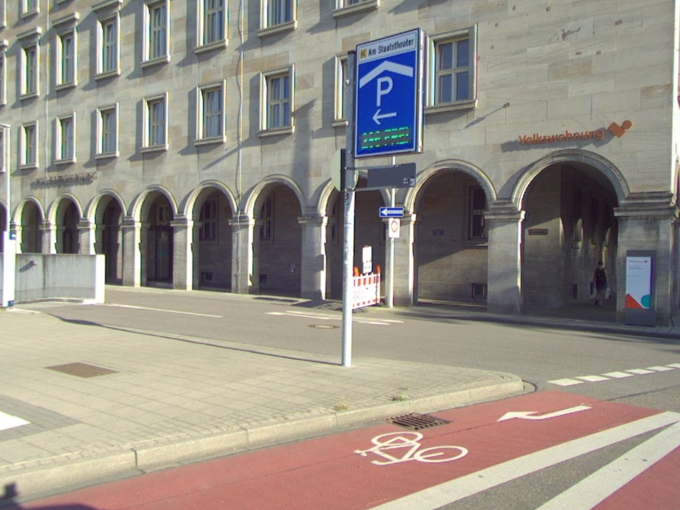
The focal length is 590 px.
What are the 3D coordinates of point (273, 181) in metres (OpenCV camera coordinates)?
(-2.67, -2.78, 23.38)

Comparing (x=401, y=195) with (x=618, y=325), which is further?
(x=401, y=195)

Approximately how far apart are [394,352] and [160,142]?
20300mm

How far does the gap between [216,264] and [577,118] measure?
18.2 m

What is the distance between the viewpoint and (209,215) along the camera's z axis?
29824 mm

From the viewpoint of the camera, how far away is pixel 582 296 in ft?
77.6

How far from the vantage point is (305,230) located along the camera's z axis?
22.3m

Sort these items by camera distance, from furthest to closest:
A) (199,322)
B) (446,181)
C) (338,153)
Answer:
1. (446,181)
2. (199,322)
3. (338,153)

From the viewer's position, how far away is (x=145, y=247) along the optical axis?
92.0 feet

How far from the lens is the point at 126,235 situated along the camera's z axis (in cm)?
2784

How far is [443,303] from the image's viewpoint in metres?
20.4

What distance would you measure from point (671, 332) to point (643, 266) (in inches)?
78.6

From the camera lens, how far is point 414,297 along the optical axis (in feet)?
66.3

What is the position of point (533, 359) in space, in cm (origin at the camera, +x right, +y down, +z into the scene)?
(310, 163, 975)

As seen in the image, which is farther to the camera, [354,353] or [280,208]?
[280,208]

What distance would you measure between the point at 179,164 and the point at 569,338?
18437 millimetres

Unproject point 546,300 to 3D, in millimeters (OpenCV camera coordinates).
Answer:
(7131, 1522, 21033)

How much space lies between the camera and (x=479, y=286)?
22.4 m

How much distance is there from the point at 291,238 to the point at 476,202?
8.65 meters

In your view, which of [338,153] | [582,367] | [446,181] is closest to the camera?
[338,153]

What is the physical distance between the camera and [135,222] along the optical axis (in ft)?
89.9

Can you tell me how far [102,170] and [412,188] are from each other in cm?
1690

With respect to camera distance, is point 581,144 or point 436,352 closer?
point 436,352
